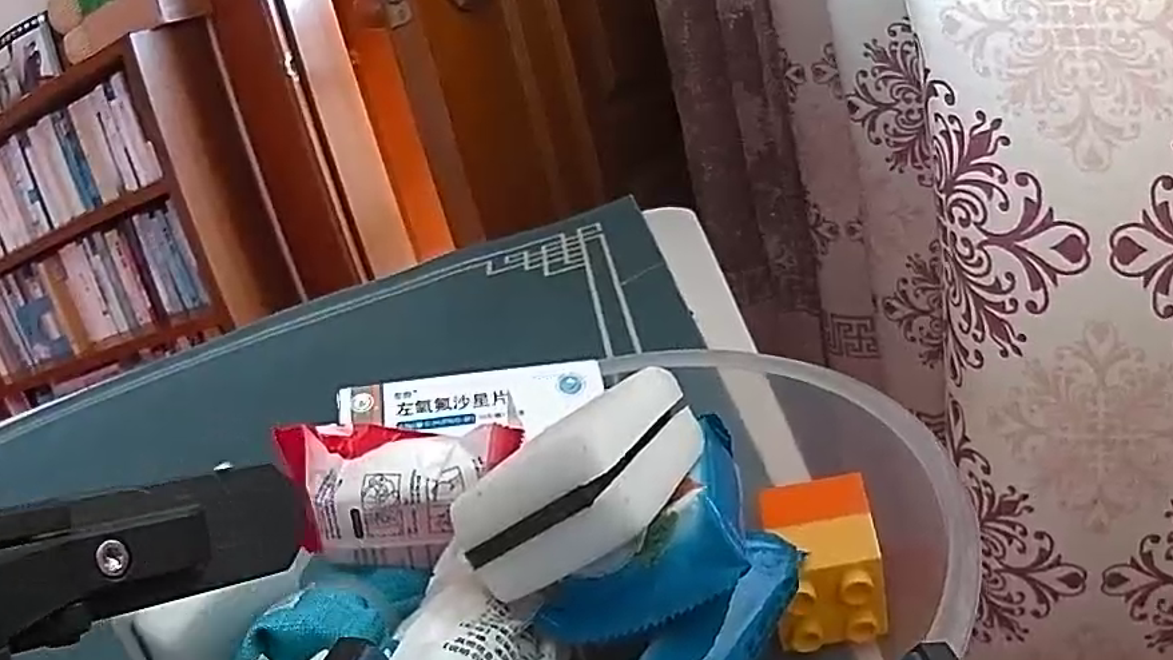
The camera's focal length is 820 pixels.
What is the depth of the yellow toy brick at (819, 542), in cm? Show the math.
Real size ≈ 4.8 cm
Endpoints: (809, 481), (838, 643)
Size in the image = √((838 − 809)² + (643 − 481)²) = 165 px
Distance from the camera = focal length × real size / size in the image = 820 × 4.8 / 165 = 23.9 cm
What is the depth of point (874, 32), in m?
0.488
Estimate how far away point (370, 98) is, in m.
1.610
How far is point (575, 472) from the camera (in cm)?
17.3
